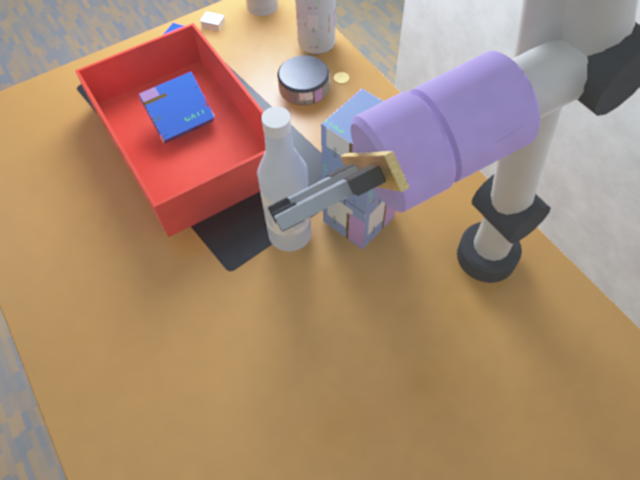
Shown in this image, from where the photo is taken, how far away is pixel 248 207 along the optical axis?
2.686 feet

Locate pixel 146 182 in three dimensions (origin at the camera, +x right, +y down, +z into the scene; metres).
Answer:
(-0.257, -0.085, 0.842)

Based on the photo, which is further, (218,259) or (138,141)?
(138,141)

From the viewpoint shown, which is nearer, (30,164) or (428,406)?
(428,406)

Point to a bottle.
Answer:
(282, 177)

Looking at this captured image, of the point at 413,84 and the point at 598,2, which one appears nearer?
the point at 598,2

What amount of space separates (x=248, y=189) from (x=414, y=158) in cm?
48.5

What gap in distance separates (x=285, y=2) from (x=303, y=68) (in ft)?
0.72

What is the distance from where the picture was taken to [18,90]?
3.122 ft

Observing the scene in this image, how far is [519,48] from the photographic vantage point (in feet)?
1.38

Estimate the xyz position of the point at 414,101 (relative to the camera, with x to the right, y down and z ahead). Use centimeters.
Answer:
(6.1, -8.9, 36.7)

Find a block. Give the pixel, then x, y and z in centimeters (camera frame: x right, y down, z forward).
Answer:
(212, 21), at (-19.1, -38.8, 100.8)

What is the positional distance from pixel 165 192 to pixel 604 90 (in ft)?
2.02

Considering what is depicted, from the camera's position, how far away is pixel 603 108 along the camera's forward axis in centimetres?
40.3

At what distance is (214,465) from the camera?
63.9 centimetres

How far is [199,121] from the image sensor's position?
869 mm

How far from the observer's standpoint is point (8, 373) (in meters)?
1.42

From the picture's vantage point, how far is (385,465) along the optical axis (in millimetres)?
636

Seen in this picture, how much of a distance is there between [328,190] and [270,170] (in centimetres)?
30.2
